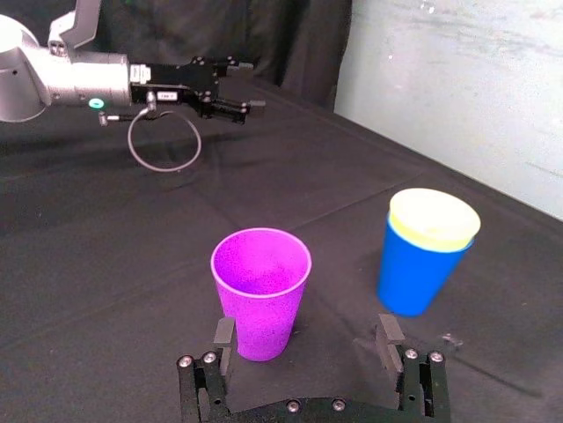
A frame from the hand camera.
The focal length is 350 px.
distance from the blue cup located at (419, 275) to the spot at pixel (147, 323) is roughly 8.4 inches
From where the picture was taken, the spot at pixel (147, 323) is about 10.7 inches away.
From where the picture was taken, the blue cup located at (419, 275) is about 10.1 inches away.
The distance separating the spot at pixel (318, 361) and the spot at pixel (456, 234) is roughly 5.3 inches.
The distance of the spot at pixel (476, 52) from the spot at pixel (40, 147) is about 31.5 inches.
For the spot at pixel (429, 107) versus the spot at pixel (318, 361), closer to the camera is the spot at pixel (318, 361).
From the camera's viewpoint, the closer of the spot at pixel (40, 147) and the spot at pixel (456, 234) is the spot at pixel (456, 234).
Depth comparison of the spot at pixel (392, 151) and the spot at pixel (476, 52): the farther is the spot at pixel (476, 52).
